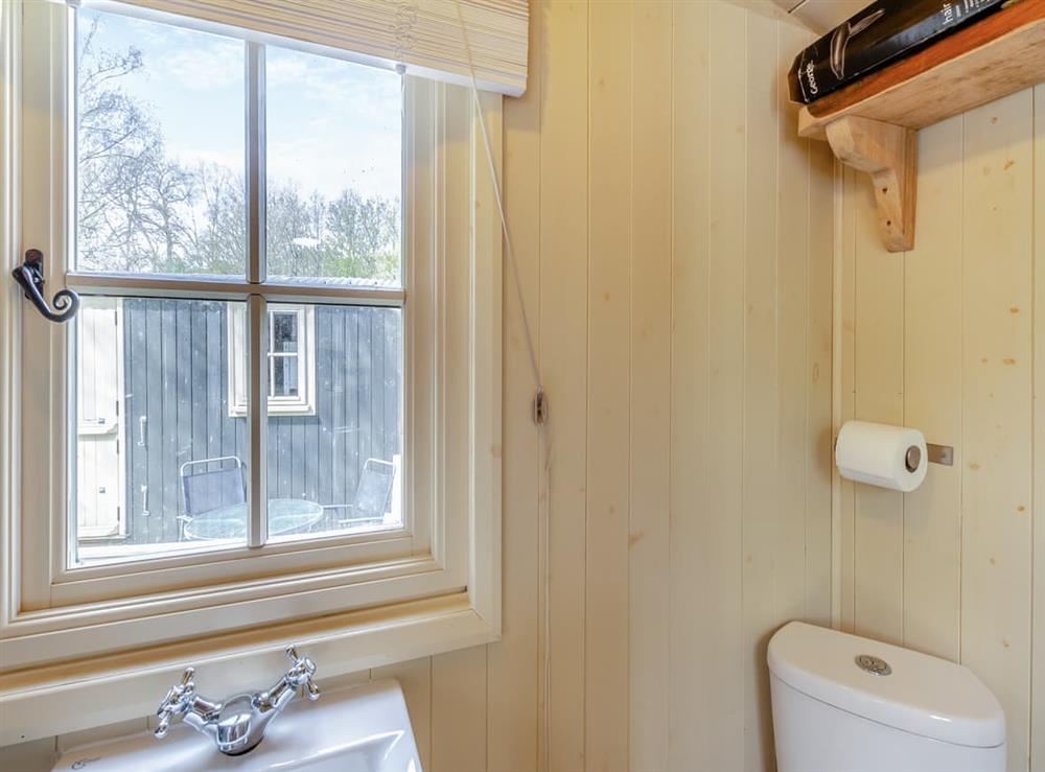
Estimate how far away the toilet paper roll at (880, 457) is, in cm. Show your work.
Edge pixels: (834, 457), (928, 457)
True size ≈ 17.6 cm
Size in pixels = 928 - 834 = 94 px
Focal length ≈ 460 px
Distance = focal length * true size / size in pixels = 460 * 17.6 / 94 = 86.1 cm
